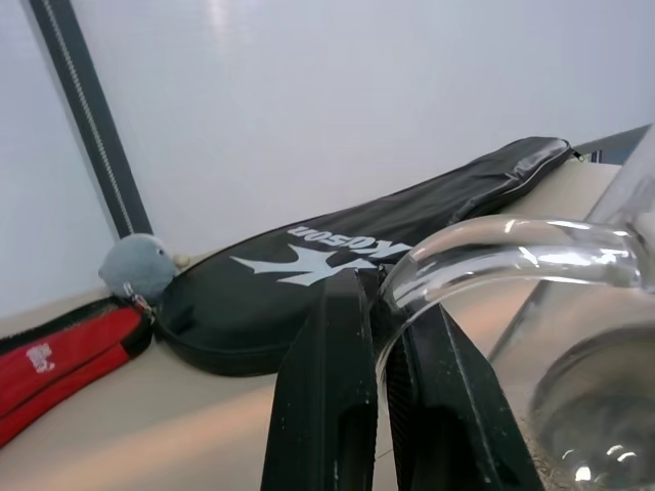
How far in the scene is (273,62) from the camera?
689 millimetres

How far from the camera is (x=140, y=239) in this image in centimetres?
40.3

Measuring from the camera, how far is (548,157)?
579 millimetres

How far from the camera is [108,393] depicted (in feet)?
0.97

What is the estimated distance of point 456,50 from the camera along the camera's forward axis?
2.711 ft

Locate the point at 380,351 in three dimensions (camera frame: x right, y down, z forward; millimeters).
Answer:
(9, 19, 74)

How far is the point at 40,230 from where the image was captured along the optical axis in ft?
2.00

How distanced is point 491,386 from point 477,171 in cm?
52.9

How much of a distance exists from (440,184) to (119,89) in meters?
0.50

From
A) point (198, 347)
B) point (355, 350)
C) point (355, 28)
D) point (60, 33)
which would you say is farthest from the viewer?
point (355, 28)

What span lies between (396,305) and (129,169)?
0.67 meters

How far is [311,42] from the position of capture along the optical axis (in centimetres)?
70.6

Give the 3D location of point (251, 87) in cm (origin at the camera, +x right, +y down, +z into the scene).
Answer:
(-13.1, -27.2, 68.6)

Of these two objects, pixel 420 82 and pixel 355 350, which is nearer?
pixel 355 350

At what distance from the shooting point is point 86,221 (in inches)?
25.05

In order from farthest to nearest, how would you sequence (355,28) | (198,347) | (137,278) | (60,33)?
(355,28)
(60,33)
(137,278)
(198,347)

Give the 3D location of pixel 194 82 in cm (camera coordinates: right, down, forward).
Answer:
(-21.5, -26.7, 65.0)

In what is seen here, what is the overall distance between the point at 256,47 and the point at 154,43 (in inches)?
6.25

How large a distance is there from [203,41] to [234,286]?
46.8 centimetres

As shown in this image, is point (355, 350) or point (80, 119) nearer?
point (355, 350)

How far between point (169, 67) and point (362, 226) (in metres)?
0.43

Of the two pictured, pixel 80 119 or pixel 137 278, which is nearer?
pixel 137 278

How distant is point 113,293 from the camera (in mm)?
397
